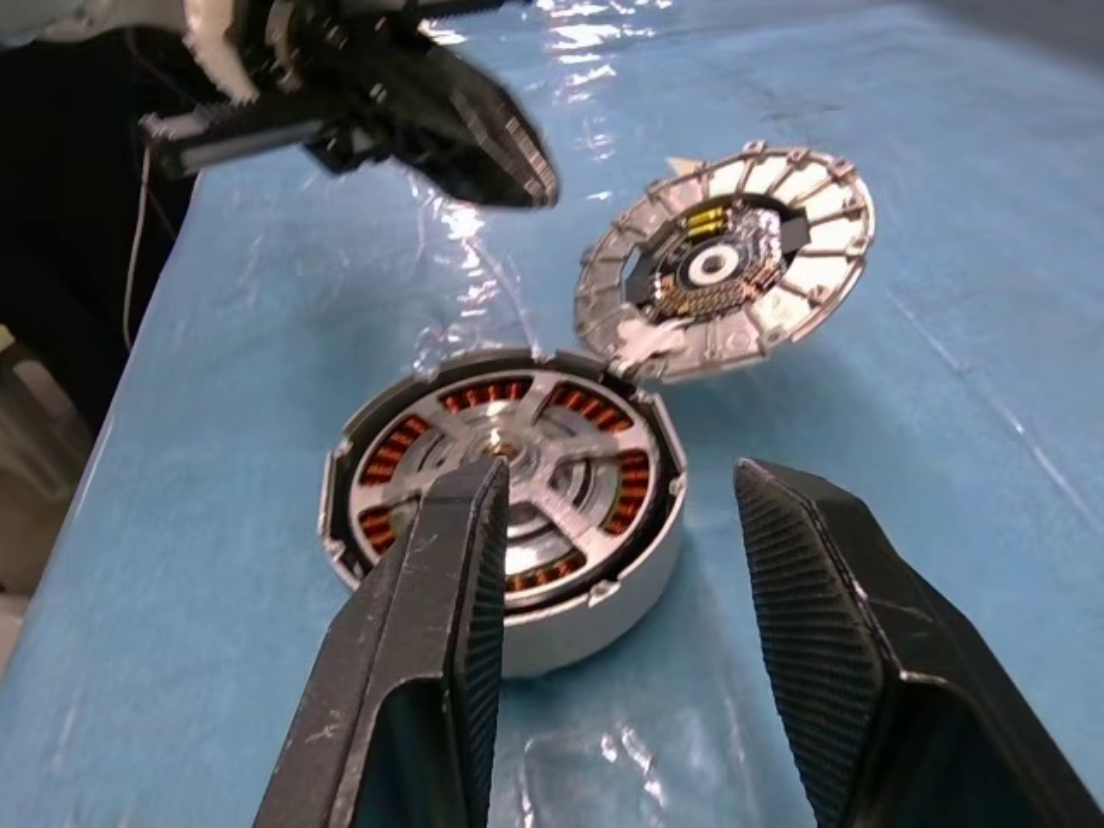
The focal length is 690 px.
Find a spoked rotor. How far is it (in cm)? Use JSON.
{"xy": [547, 454], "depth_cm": 17.7}
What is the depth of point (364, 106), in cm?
18.4
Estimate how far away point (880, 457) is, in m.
0.207
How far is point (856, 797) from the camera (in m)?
0.069
